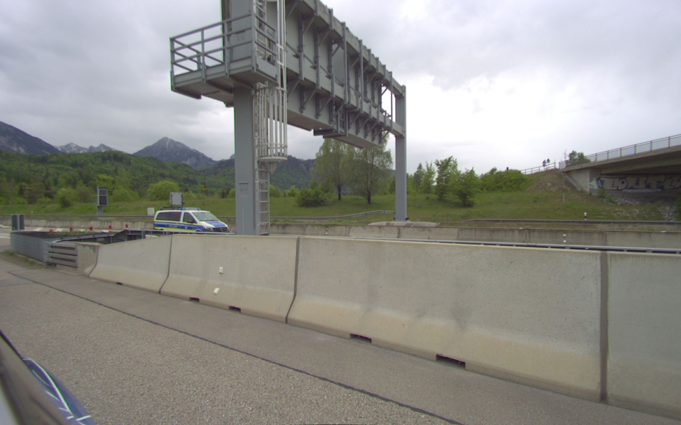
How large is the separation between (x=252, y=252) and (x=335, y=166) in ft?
168

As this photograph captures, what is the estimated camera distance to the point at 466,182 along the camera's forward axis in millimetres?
48802

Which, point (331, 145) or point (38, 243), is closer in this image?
point (38, 243)

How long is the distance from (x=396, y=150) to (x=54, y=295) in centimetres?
1943

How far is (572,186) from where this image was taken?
54.2 meters

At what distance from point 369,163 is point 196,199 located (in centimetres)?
4535

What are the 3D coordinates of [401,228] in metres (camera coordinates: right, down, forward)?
(4.14, 1.05, 22.20)

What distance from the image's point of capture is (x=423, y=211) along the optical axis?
4696cm

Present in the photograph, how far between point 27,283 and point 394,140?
19361 mm

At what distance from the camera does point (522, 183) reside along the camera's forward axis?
57.1m

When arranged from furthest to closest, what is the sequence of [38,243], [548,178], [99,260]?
[548,178]
[38,243]
[99,260]

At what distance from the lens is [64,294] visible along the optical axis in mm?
7068

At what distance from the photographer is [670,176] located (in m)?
48.0

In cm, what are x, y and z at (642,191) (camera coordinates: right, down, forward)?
(4287, -268, 4937)

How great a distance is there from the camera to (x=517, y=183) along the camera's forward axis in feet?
191

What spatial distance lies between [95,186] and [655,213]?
302ft

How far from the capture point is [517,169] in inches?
2421

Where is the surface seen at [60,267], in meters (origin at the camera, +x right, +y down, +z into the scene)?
(-8.41, 1.68, 10.84)

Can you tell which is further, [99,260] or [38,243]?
[38,243]

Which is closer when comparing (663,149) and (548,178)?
(663,149)

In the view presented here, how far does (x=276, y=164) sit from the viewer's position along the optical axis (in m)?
9.68

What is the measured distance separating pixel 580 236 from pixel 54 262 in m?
22.5

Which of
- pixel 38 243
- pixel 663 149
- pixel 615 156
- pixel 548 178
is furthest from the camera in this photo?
pixel 548 178
